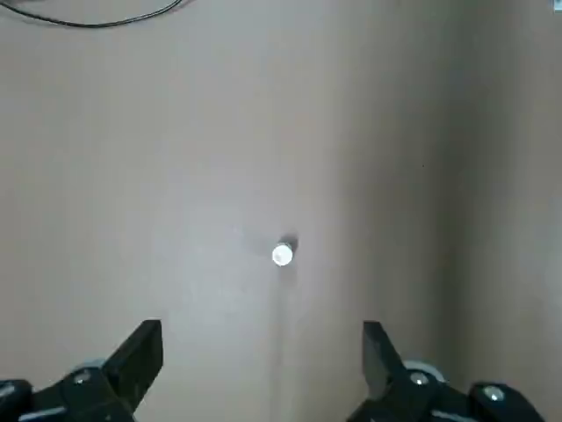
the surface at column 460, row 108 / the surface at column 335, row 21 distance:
26.4 centimeters
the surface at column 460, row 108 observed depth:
58.7 centimeters
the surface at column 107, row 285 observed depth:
63.1 centimeters
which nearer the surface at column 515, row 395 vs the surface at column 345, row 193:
the surface at column 515, row 395
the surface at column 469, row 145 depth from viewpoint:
59.2 centimeters
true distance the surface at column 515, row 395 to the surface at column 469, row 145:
59.4 centimeters
